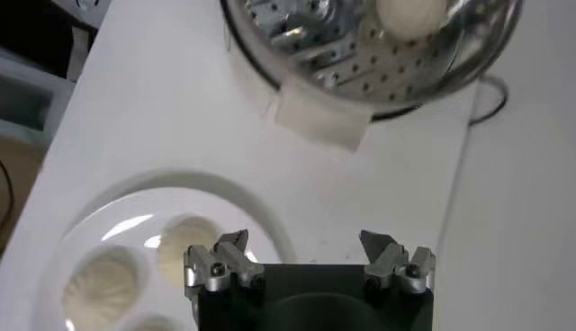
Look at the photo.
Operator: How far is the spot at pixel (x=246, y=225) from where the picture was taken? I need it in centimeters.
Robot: 41.0 cm from the camera.
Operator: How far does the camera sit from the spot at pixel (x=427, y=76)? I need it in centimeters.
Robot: Somewhere near 33.6 cm.
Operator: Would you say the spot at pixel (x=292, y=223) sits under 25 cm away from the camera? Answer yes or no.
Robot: no
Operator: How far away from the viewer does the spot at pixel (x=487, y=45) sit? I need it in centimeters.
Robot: Depth: 27.6 cm.
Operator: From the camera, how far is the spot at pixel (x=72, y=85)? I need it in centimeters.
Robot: That's 84.5 cm.
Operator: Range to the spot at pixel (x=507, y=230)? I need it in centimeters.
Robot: It's 37.8 cm away.
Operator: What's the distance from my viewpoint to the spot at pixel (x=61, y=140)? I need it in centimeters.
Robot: I'd estimate 39.2 cm.
